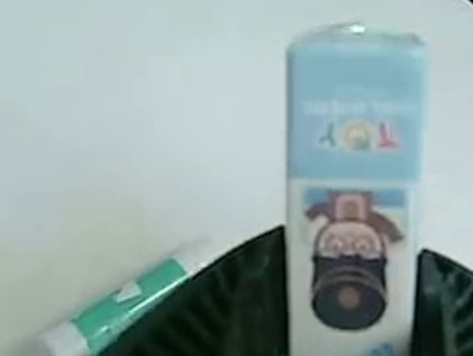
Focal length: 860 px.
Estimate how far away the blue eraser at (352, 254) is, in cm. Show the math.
Actual span ≈ 1.8 cm
Endpoints: (292, 254), (415, 255)
Apparent span = √((415 - 292)² + (255 - 254)²) = 123 px
Depth = focal length × actual span / apparent span = 860 × 1.8 / 123 = 12.6 cm
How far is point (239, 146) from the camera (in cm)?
42.7
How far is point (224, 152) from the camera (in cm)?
42.4
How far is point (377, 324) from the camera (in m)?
0.12
